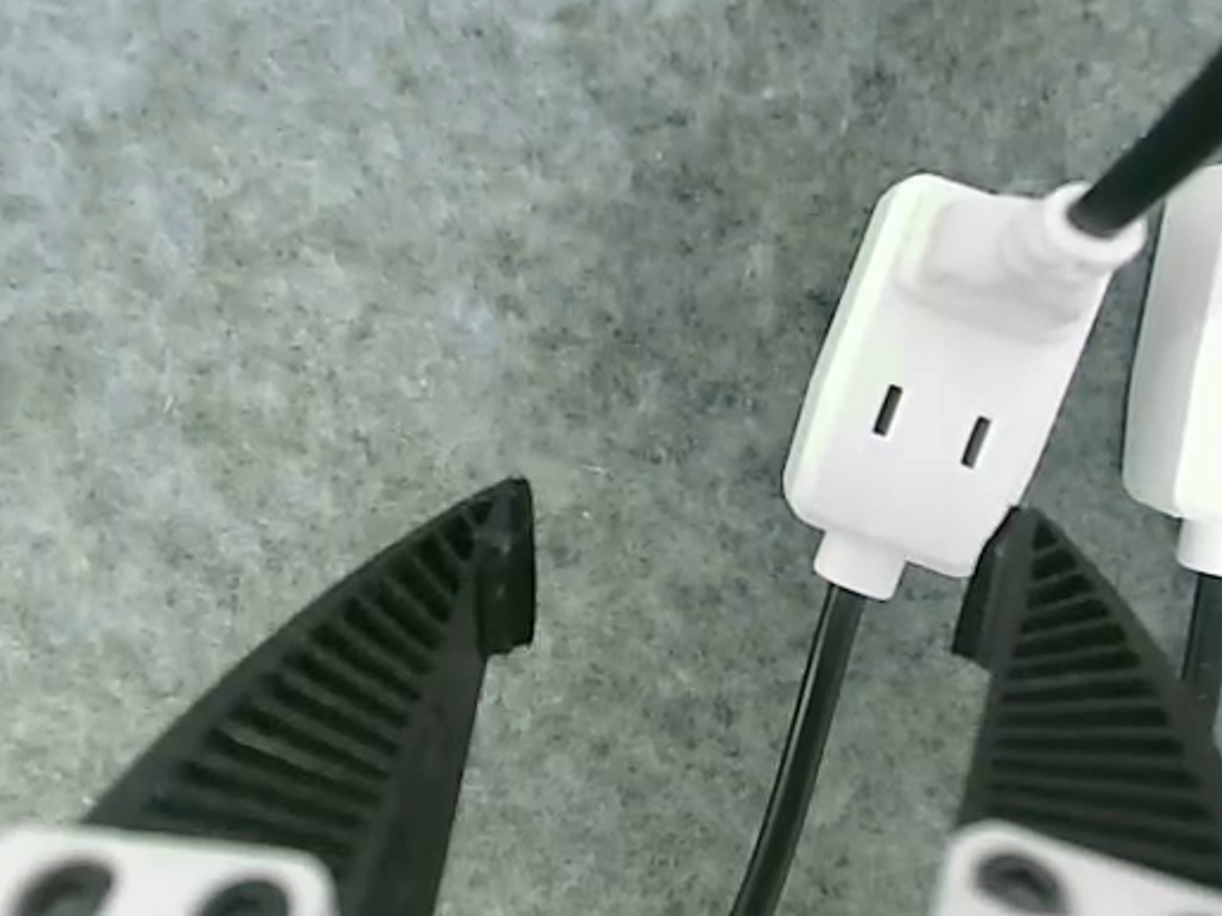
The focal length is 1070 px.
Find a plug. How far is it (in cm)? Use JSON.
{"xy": [1009, 252], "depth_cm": 11.8}
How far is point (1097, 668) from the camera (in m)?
0.098
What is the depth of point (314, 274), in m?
0.160
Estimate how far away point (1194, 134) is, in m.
0.081
